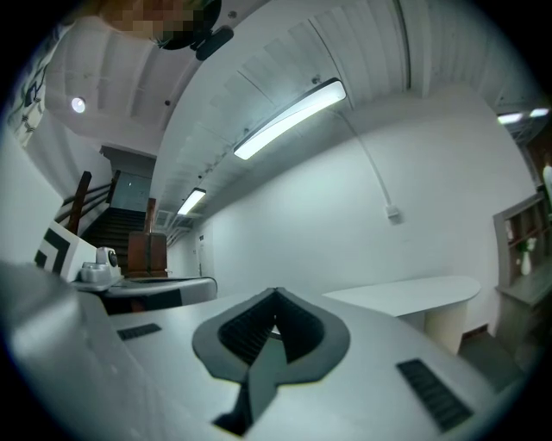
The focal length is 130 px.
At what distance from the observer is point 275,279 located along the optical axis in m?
1.48

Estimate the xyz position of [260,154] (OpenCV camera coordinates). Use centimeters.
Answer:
(-24.3, -97.3, 178.0)

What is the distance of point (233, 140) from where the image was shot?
4.708 feet

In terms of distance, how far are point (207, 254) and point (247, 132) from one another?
8.401 feet

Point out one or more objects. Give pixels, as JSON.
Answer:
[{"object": "desk", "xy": [405, 295]}]

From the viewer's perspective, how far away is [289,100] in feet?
3.41

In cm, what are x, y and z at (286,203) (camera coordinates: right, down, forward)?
(11.0, -20.4, 152.8)

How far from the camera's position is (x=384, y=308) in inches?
19.35

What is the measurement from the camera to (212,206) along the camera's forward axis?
110.11 inches

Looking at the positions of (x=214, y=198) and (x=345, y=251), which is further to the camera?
(x=214, y=198)

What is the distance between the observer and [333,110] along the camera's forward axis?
3.856 feet

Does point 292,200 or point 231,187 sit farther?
point 231,187

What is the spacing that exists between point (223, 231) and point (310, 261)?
1.75 metres

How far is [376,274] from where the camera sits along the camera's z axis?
863mm

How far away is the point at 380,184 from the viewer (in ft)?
3.04

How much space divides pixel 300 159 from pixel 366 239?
1.13 metres

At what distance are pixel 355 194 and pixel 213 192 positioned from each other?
8.386 ft
